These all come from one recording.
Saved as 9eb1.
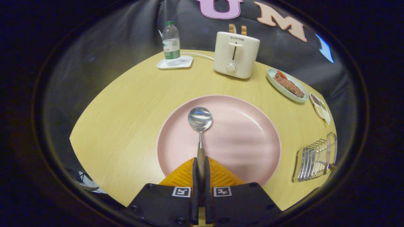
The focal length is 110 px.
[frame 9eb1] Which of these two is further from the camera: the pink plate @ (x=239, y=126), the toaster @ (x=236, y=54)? the toaster
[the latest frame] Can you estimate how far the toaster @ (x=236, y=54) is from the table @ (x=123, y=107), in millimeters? 366 mm
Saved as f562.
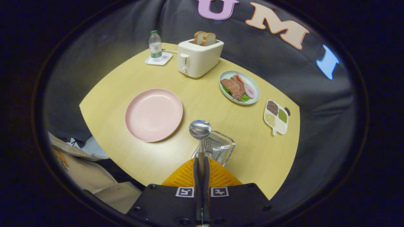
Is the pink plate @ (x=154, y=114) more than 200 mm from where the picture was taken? yep
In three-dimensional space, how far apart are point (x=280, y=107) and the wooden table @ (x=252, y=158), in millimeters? 328 mm
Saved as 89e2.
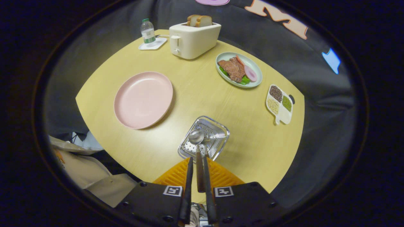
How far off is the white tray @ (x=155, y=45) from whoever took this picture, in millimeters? 404 mm
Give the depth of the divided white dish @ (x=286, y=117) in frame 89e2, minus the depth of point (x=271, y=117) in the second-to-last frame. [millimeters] -54 mm
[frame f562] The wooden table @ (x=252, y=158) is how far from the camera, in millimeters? 322 mm
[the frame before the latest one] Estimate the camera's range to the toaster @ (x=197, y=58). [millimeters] 341 mm
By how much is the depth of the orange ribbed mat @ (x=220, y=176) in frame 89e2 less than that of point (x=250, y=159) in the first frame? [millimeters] 70 mm
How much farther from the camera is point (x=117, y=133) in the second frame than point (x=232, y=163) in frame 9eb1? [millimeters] 143 mm
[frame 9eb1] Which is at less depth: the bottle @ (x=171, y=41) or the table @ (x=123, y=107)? the table
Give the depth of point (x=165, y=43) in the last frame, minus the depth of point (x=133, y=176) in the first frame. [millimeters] 284 mm
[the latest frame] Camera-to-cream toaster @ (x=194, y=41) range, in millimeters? 276 mm
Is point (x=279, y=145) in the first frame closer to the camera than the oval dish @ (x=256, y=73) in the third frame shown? yep
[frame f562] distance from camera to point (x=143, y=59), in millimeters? 504 mm
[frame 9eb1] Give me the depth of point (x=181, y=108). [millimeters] 198 mm
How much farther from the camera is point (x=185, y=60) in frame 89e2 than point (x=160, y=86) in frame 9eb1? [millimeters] 90 mm
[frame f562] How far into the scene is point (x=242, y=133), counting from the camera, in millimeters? 364 mm
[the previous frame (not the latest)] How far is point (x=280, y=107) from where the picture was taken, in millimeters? 426 mm
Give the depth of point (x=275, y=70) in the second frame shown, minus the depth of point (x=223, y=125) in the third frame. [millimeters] 162 mm
